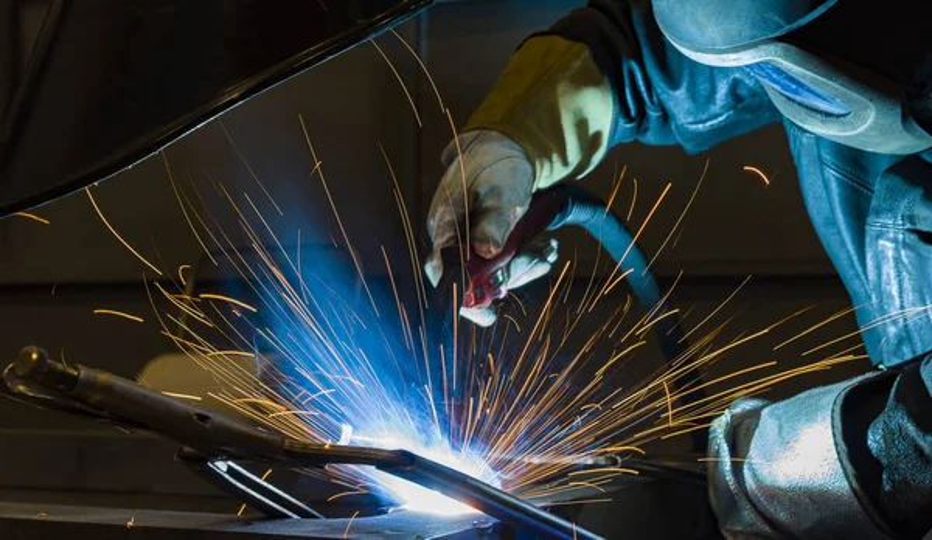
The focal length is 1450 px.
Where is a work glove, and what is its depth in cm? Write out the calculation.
Pixel: (519, 157)
Edge pixels: (460, 312), (578, 45)
Size in the image = √((578 − 460)² + (312 − 45)²) = 292 px
Real size ≈ 29.0 cm
Distance = focal length × real size / size in the image = 1450 × 29.0 / 292 = 144.0 cm
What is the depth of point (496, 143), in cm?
142.0
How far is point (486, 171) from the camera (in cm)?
139.5
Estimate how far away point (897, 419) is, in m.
1.120
